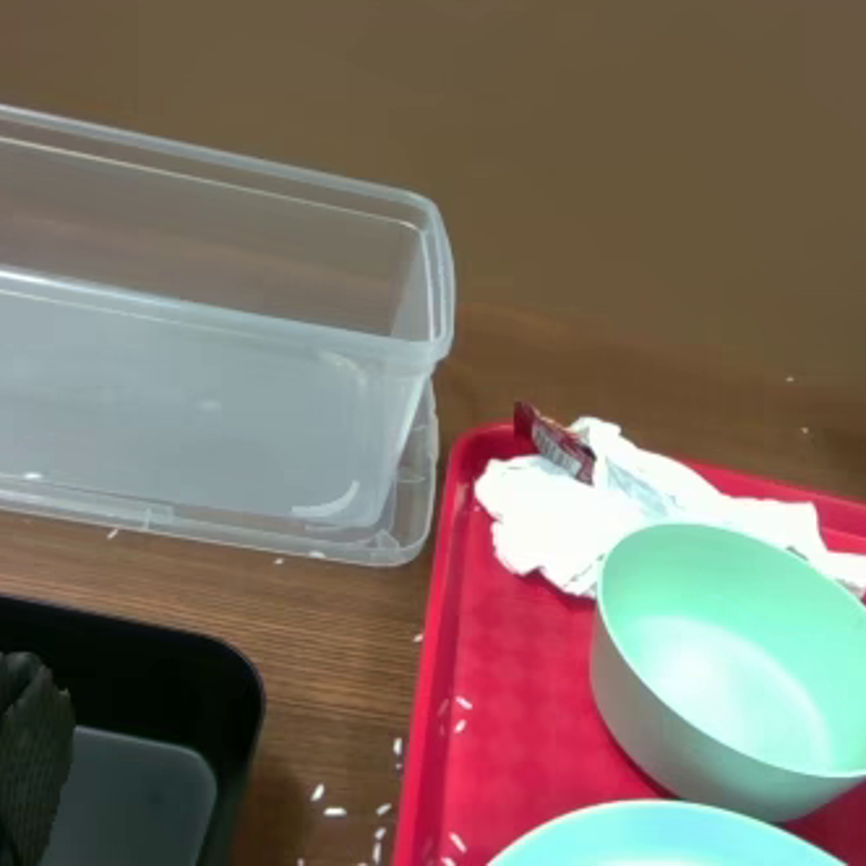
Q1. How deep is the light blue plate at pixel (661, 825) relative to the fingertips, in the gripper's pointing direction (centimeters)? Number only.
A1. 10.7

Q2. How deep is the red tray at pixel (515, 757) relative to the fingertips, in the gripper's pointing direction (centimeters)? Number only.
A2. 13.7

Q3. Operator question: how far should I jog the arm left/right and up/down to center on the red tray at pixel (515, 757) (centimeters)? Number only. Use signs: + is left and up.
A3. (-1.4, -16.8)

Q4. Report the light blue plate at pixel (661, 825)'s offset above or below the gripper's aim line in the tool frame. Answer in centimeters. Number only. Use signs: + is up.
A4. -16.3

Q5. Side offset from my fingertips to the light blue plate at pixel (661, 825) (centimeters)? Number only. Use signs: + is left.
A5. -5.9

